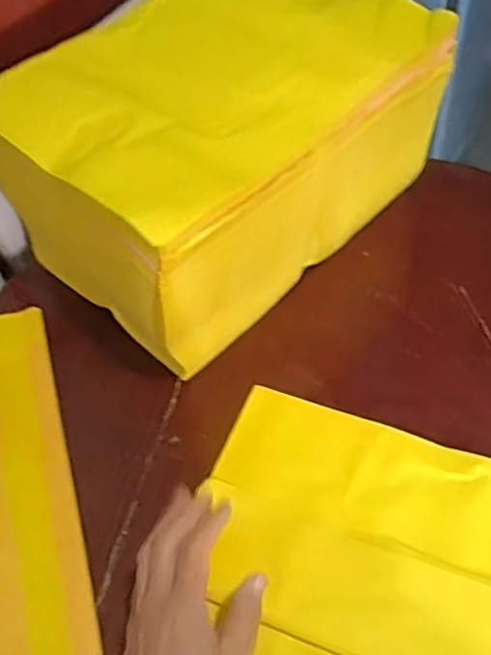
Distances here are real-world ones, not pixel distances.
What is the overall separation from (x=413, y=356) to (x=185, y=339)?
223mm

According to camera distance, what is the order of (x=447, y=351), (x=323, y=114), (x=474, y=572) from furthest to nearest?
(x=447, y=351)
(x=323, y=114)
(x=474, y=572)

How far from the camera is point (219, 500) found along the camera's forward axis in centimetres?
43.8

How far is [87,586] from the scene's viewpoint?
17.72 inches

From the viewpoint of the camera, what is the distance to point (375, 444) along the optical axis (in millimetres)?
506

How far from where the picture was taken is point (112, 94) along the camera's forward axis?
524mm

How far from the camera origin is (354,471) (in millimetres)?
491

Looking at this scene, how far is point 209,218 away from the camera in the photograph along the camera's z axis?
0.44 m

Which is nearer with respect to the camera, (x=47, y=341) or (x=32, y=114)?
(x=32, y=114)

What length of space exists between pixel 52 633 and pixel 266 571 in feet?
0.53

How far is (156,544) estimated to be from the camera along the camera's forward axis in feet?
1.31

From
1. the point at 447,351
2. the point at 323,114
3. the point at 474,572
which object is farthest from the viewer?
the point at 447,351

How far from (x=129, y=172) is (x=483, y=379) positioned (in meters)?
0.36

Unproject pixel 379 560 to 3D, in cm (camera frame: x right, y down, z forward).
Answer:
(10.2, 17.7, 44.9)

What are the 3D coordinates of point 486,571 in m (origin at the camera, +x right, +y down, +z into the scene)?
(0.180, 0.182, 0.441)

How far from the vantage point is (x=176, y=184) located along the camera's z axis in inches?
17.94

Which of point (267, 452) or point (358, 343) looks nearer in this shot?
point (267, 452)

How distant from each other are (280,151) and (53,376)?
0.973 ft

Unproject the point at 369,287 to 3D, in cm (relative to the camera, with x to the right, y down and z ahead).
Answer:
(12.8, -4.1, 63.2)

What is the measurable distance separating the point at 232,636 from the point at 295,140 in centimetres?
35.6

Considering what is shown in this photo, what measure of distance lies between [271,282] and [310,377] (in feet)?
0.33

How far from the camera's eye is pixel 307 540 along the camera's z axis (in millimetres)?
453

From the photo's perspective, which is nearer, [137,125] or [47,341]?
[137,125]
